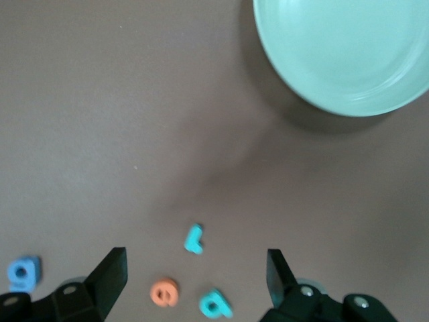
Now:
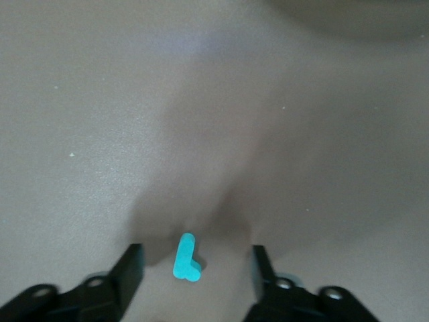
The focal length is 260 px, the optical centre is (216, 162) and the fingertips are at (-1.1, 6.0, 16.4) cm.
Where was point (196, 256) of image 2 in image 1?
[201, 240]
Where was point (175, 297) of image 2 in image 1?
[185, 261]
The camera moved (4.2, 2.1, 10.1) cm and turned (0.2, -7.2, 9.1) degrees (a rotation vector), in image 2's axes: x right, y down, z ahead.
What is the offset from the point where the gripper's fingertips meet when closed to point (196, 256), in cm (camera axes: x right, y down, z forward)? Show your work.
In image 1: (201, 240)
Lens distortion: small
Corrected for the turn = (201, 240) rotated by (-0.2, 7.2, -9.1) degrees = (246, 240)
Shift in x = 246 − 196 = 50 px
Pixels from centre = 246 − 216 = 30 px
Depth = (focal length × move right − pixels from centre × move ahead) / shift = (260 × 4.2 − 30 × 10.1) / 50 = (1092 − 303) / 50 = 789 / 50 = 15.8 cm
Right of the camera = (x − centre x) × depth / focal length = (196 − 216) × 15.8 / 260 = -1.2 cm
Down from the camera = (y − centre y) × depth / focal length = (256 − 162) × 15.8 / 260 = 5.7 cm
Offset = (right, down, depth) − fingertips = (-1.2, 5.7, 15.8) − (-1.1, 6.0, 16.4) = (-0.1, -0.3, -0.6) cm
Would the fingertips close on that exact spot? yes
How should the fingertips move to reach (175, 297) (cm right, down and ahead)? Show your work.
In image 1: (185, 261)
Lens distortion: small
Corrected for the turn = (185, 261) rotated by (-0.2, 7.2, -9.1) degrees = (234, 263)
Shift in x = 234 − 175 = 59 px
Pixels from centre = 234 − 216 = 18 px
Depth = (focal length × move right − pixels from centre × move ahead) / shift = (260 × 4.2 − 18 × 10.1) / 59 = (1092 − 181.8) / 59 = 910.2 / 59 = 15.4 cm
Right of the camera = (x − centre x) × depth / focal length = (175 − 216) × 15.4 / 260 = -2.4 cm
Down from the camera = (y − centre y) × depth / focal length = (297 − 162) × 15.4 / 260 = 8.0 cm
Offset = (right, down, depth) − fingertips = (-2.4, 8.0, 15.4) − (-1.1, 6.0, 16.4) = (-1.3, 2.0, -1.0) cm
Would the fingertips close on that exact spot? no
